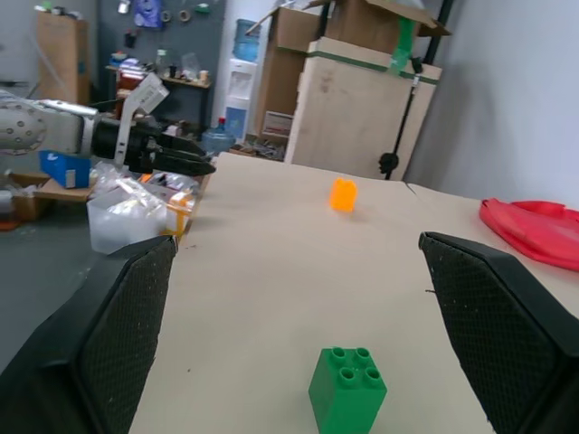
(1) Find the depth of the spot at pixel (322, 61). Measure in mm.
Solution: Maybe 1167 mm.
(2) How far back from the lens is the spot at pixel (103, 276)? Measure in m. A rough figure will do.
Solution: I'd say 0.07 m.
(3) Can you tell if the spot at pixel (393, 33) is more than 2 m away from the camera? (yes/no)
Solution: No
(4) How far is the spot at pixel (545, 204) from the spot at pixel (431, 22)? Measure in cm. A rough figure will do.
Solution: Just about 68 cm.
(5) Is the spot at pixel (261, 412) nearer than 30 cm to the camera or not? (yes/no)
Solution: Yes
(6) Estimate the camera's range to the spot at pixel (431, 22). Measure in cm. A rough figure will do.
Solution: It's 108 cm away.
